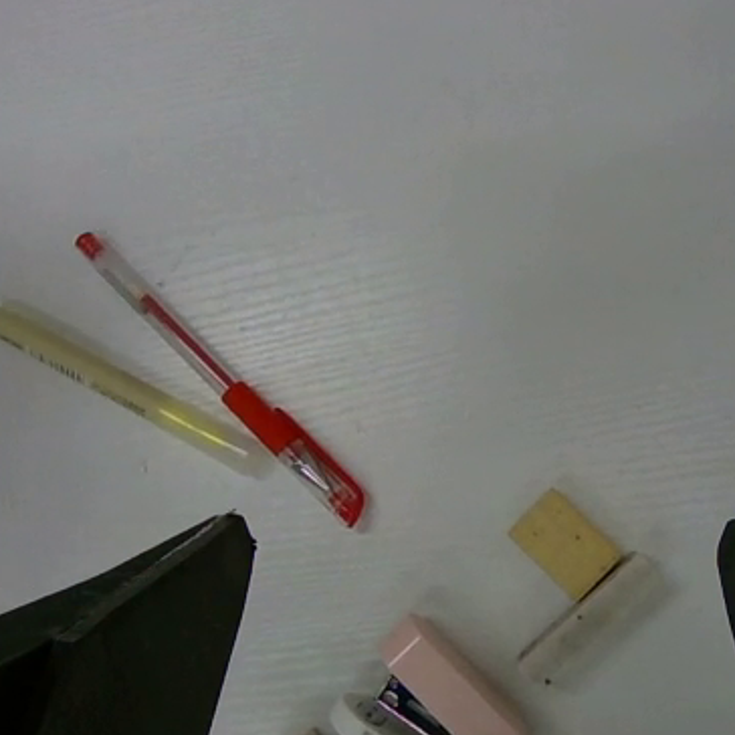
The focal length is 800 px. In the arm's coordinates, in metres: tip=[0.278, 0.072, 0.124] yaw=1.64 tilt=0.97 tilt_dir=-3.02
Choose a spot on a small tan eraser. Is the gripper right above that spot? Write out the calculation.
Small tan eraser: pixel (560, 540)
Where the gripper would land: (511, 526)
Gap right in the picture ≈ 0.016 m
Gap up in the picture ≈ -0.004 m
Picture right, in the arm's axes = (cos(yaw), sin(yaw)) = (cos(1.64), sin(1.64)) = (-0.069, 0.998)
Picture up, in the arm's axes = (-sin(yaw), cos(yaw)) = (-0.998, -0.069)
Move = gap right × picture right + gap up × picture up = 0.016 × (-0.069, 0.998) + (-0.004) × (-0.998, -0.069) = (0.003, 0.016) m
Target = tip + move = (0.278, 0.072) + (0.003, 0.016) = (0.281, 0.088) m
Distance to move = √(0.003² + 0.016²) = 0.016 m
Lined up (within 0.02 m)? 0.016 < 0.02, so yes
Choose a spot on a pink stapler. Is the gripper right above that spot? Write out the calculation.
Pink stapler: pixel (439, 729)
Where the gripper would land: (511, 526)
Gap right in the picture ≈ -0.022 m
Gap up in the picture ≈ -0.064 m
Picture right, in the arm's axes = (cos(yaw), sin(yaw)) = (cos(1.64), sin(1.64)) = (-0.069, 0.998)
Picture up, in the arm's axes = (-sin(yaw), cos(yaw)) = (-0.998, -0.069)
Move = gap right × picture right + gap up × picture up = -0.022 × (-0.069, 0.998) + (-0.064) × (-0.998, -0.069) = (0.065, -0.018) m
Target = tip + move = (0.278, 0.072) + (0.065, -0.018) = (0.343, 0.054) m
Distance to move = √(0.065² + (-0.018)²) = 0.067 m
Lined up (within 0.02 m)? 0.067 ≥ 0.02, so no
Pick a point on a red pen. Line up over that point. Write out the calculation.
Red pen: pixel (269, 423)
Where the gripper would land: (511, 526)
Gap right in the picture ≈ -0.084 m
Gap up in the picture ≈ 0.035 m
Picture right, in the arm's axes = (cos(yaw), sin(yaw)) = (cos(1.64), sin(1.64)) = (-0.069, 0.998)
Picture up, in the arm's axes = (-sin(yaw), cos(yaw)) = (-0.998, -0.069)
Move = gap right × picture right + gap up × picture up = -0.084 × (-0.069, 0.998) + 0.035 × (-0.998, -0.069) = (-0.029, -0.086) m
Target = tip + move = (0.278, 0.072) + (-0.029, -0.086) = (0.249, -0.014) m
Distance to move = √((-0.029)² + (-0.086)²) = 0.091 m
Lined up before the move (within 0.02 m)? 0.091 ≥ 0.02, so no
